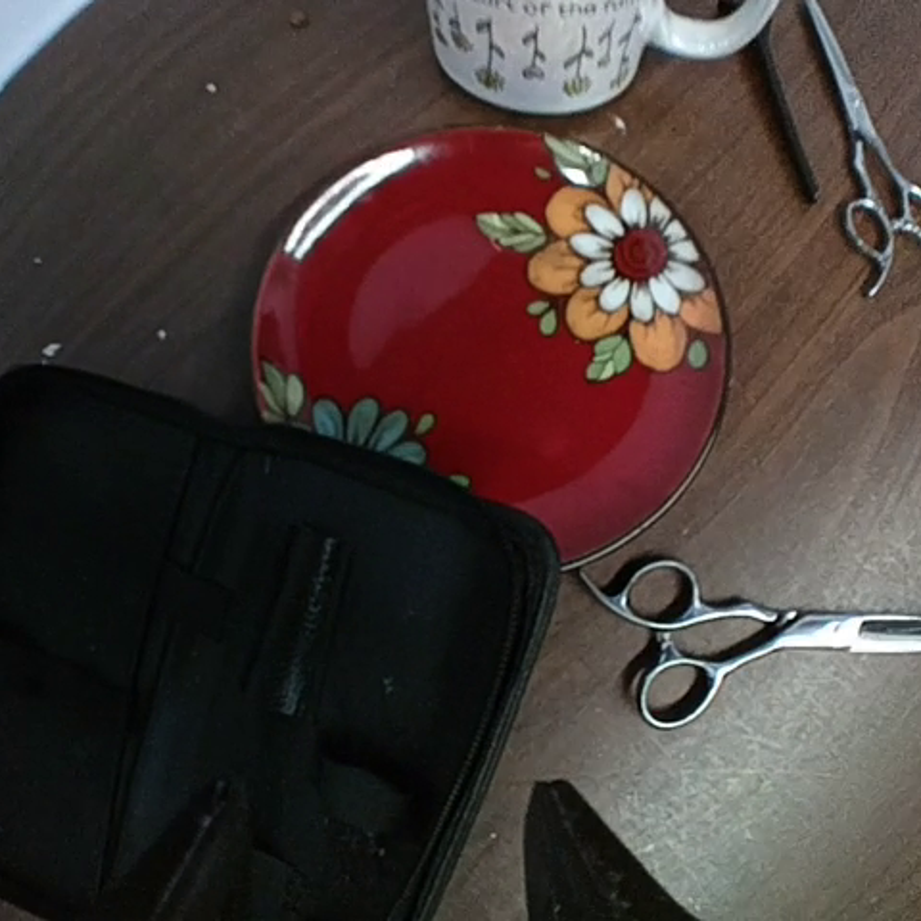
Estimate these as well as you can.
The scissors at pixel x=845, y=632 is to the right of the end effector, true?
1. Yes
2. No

1

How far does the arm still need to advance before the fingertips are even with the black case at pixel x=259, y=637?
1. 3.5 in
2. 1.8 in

1

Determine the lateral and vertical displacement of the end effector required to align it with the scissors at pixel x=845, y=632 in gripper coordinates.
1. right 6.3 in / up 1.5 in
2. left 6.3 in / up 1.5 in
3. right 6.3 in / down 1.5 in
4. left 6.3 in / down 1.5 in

3

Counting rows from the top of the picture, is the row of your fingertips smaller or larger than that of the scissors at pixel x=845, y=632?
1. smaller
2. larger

2

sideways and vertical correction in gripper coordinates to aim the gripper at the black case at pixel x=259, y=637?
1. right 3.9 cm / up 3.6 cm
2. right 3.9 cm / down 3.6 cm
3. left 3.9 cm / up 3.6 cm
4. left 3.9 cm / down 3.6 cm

4

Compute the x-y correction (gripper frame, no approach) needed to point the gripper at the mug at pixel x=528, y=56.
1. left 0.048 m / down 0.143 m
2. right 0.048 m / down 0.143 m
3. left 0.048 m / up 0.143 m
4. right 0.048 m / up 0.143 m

4

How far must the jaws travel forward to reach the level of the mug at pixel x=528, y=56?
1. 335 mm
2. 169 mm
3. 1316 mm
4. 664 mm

2

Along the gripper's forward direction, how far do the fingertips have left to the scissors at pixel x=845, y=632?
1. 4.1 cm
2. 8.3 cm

2

